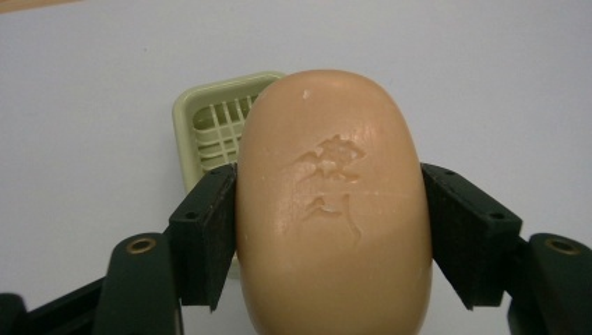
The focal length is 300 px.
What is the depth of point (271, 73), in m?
0.209
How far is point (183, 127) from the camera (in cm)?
18.6
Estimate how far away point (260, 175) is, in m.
0.079
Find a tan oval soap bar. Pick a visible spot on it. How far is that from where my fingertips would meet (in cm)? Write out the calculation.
Where the fingertips would meet: at (321, 187), depth ≈ 11.4 cm
Tan oval soap bar: at (334, 225), depth ≈ 7.3 cm
Ahead = object depth − fingertip depth = 7.3 − 11.4 = -4.1 cm
Right of the fingertips ≈ 0.0 cm
Down from the fingertips ≈ 0.6 cm
Distance = √(ahead² + right² + down²) = √((-4.1)² + 0.0² + 0.6²) = 4.1 cm
